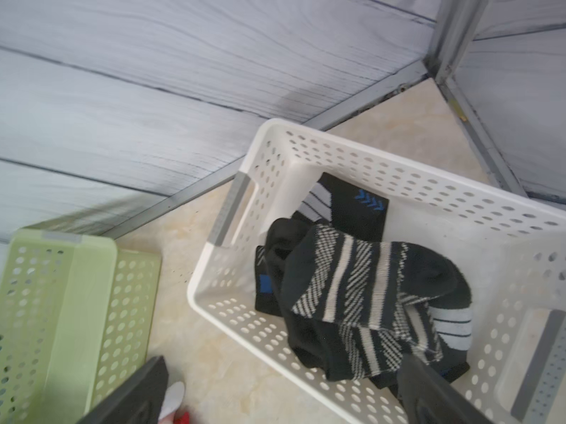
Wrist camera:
How far does the camera sit from pixel (x=257, y=72)? Reply in plain English. Measured from the camera, pixel (x=257, y=72) is 25.7cm away.
How far does the camera sit from pixel (x=134, y=93)? Reply in plain English. Measured from the camera, pixel (x=134, y=93) is 24.1cm away.
How far does the camera sit from pixel (x=303, y=333)? Reply in plain English. Measured from the camera, pixel (x=303, y=333) is 20.6cm away.
How far does the camera sit from pixel (x=465, y=169)? Reply in plain English. Measured from the camera, pixel (x=465, y=169) is 26.7cm away.
How far does the camera sit from pixel (x=548, y=279)? Reply in plain English. Measured from the camera, pixel (x=548, y=279) is 19.2cm away.
How far does the camera sit from pixel (x=290, y=304)? Reply in plain English. Measured from the camera, pixel (x=290, y=304) is 20.7cm away.
Need depth of pixel (x=83, y=336) from the camera. Reply in plain English. From the viewpoint of this photo, pixel (x=83, y=336) is 37.6cm away.
how far apart pixel (x=83, y=336) and pixel (x=465, y=169)
Reply in plain English. The 3D distance between pixel (x=83, y=336) and pixel (x=465, y=169) comes to 58.4cm.
